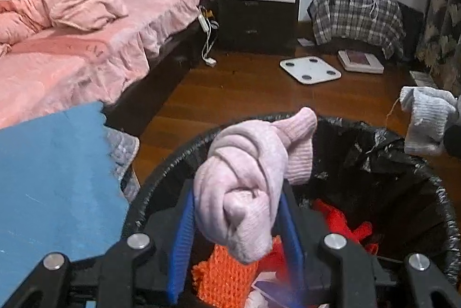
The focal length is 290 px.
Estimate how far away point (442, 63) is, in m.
1.387
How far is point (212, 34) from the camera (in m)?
1.772
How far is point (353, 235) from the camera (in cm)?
31.2
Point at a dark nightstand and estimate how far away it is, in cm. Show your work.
Pixel: (259, 13)
Edge pixels: (217, 11), (298, 17)
Size in the image = sqrt((298 - 217)**2 + (17 - 11)**2) = 81 px
Actual size ~ 50.5 cm
Depth = focal length * actual size / size in the image = 290 * 50.5 / 81 = 180.8 cm
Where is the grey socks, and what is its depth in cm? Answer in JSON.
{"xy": [454, 112], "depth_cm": 12.7}
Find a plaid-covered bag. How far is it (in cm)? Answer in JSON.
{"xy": [356, 18], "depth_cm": 165.9}
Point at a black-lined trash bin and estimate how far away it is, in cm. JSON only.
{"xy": [435, 186], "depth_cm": 25.0}
